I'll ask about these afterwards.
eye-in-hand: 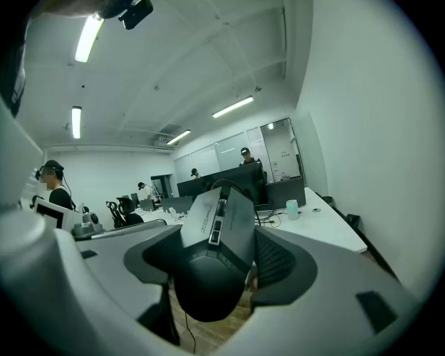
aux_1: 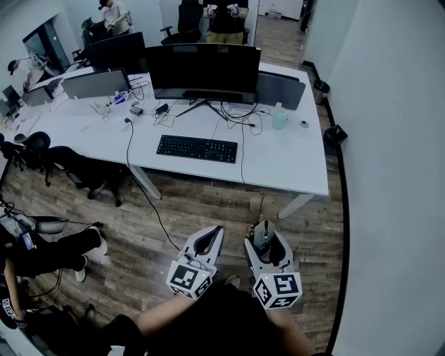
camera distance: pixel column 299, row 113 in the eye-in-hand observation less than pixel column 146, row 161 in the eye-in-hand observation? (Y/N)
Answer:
Y
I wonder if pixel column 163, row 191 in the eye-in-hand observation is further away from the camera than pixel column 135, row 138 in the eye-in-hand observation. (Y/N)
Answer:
Y
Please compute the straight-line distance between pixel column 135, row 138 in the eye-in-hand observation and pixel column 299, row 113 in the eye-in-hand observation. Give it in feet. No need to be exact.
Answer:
That's roughly 19 feet.
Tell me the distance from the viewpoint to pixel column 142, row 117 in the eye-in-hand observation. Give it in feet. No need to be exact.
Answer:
The depth is 9 feet.
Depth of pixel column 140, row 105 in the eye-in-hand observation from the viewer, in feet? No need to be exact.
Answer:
7 feet from the camera.
